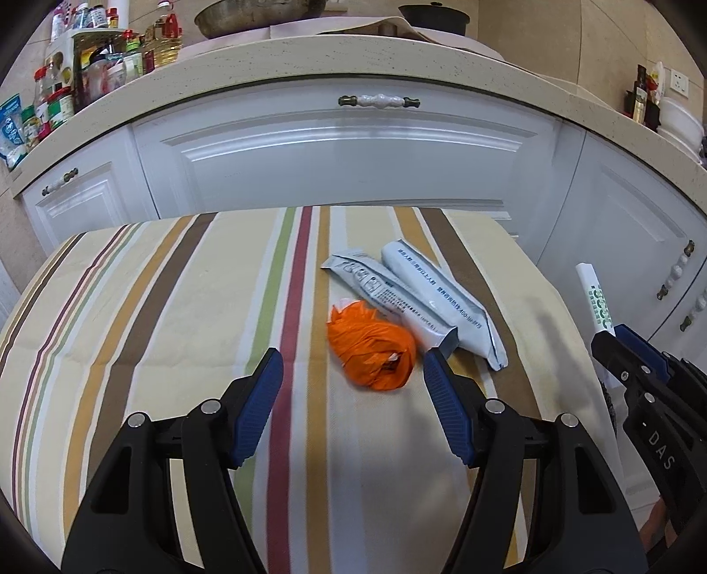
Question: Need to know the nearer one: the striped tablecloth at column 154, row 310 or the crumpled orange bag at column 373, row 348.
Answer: Looks like the crumpled orange bag.

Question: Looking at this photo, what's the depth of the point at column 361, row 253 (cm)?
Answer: I'd estimate 23.7 cm.

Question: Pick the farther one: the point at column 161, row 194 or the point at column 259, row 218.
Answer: Farther: the point at column 161, row 194

